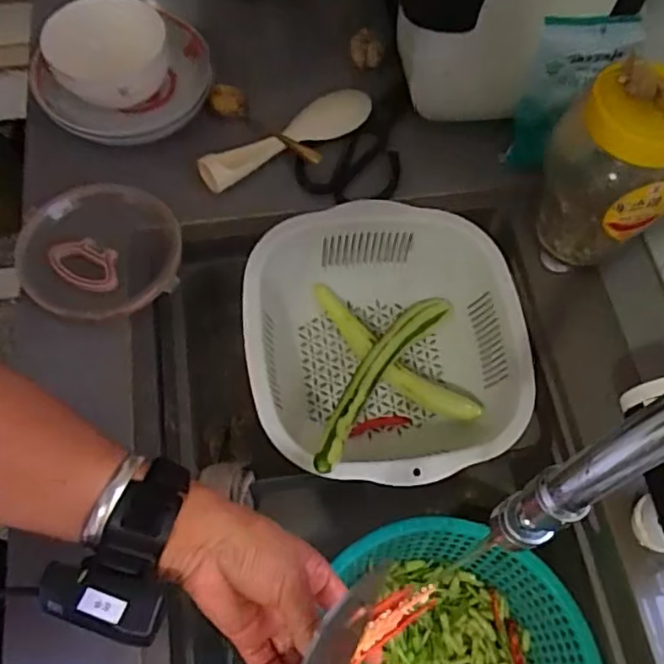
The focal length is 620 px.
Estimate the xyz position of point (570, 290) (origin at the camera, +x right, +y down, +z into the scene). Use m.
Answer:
(0.241, -0.040, 0.618)

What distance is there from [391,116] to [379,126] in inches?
1.04

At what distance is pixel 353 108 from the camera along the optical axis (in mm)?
662

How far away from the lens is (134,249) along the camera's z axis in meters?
0.597

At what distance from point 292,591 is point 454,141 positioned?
49.1 centimetres

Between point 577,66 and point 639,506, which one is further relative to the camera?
point 577,66

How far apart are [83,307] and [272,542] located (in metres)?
0.298

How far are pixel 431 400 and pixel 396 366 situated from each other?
0.051m

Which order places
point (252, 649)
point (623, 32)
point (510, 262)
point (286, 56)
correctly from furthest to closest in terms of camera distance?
1. point (286, 56)
2. point (510, 262)
3. point (623, 32)
4. point (252, 649)

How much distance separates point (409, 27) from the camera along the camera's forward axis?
0.565m

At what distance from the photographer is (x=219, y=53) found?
0.890 meters

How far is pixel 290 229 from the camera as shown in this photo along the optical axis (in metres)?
0.602

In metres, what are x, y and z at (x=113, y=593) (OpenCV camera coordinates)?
(-0.125, 0.151, 0.357)

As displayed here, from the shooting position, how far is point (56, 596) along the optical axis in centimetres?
35.8

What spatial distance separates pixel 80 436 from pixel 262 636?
17.9 centimetres

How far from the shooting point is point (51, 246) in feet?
1.933

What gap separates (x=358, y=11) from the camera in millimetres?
761

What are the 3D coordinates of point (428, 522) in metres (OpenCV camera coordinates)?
(0.091, 0.179, 0.567)

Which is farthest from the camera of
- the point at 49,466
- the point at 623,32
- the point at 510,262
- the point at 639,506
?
the point at 510,262

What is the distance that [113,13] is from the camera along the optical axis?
63.3 centimetres

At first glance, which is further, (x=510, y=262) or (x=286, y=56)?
(x=286, y=56)

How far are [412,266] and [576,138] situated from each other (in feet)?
0.644

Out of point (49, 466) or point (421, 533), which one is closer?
point (49, 466)
